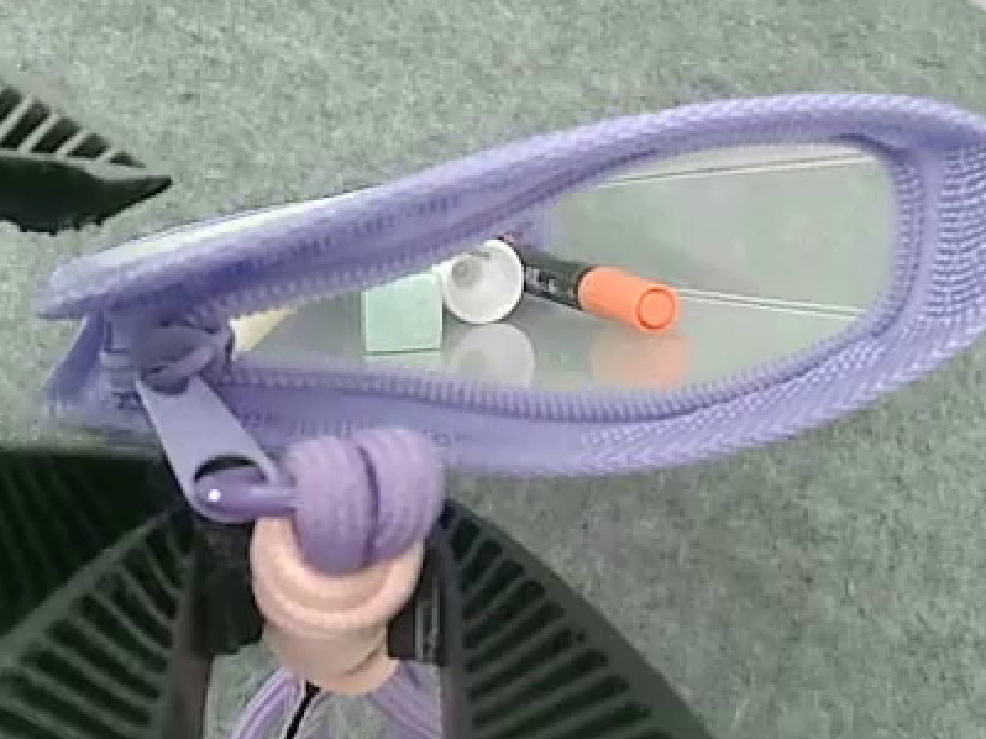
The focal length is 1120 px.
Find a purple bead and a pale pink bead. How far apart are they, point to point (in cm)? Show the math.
Purple bead: at (347, 483), depth ≈ 11.5 cm
Pale pink bead: at (327, 614), depth ≈ 11.7 cm
Gap in the image plane ≈ 1.4 cm
Depth gap = 11.7 − 11.5 = 0.2 cm
Straight-line distance = √(gap in the image plane² + depth gap²) = √(1.4² + 0.2²) = 1.4 cm
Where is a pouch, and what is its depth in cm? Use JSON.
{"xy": [754, 238], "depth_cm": 36.7}
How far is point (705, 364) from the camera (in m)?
0.340
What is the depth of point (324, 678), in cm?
12.9
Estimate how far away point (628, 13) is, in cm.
39.2
